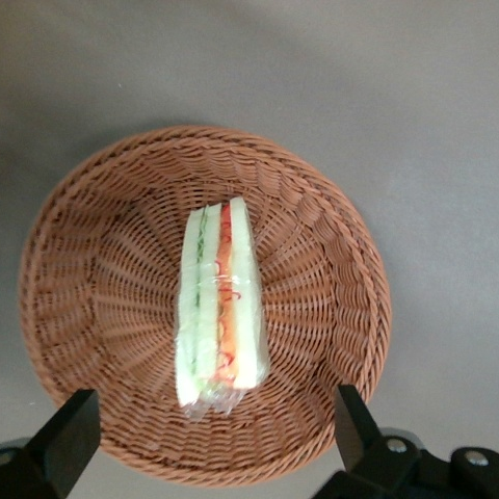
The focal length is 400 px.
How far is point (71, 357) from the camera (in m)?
0.346
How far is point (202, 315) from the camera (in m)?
0.260
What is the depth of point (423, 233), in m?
0.340
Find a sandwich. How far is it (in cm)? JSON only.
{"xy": [216, 304], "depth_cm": 26.2}
